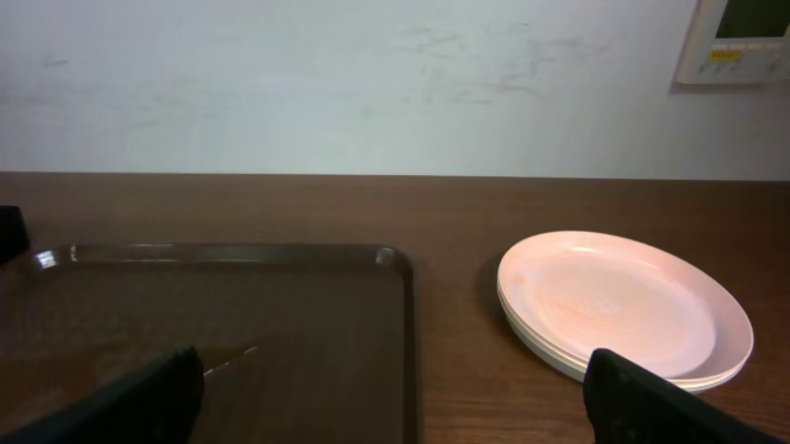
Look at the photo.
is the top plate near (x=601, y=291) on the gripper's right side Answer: Yes
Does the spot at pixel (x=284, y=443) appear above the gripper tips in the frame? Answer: No
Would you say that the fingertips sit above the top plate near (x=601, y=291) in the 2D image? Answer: No
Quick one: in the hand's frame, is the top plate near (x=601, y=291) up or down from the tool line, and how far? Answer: Down: 0.139 m
